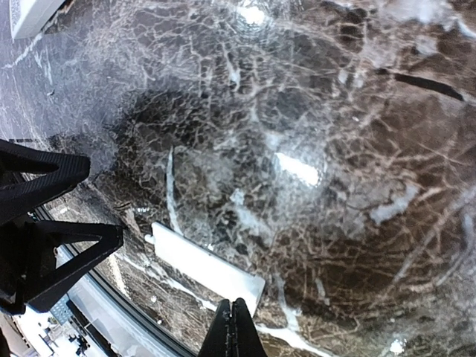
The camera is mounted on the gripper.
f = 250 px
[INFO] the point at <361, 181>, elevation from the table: 0.0 centimeters.
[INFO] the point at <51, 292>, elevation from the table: 5.9 centimeters.
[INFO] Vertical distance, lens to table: 6.3 centimeters.
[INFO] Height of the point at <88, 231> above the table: 1.6 centimeters.
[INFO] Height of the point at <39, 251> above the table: 4.9 centimeters.
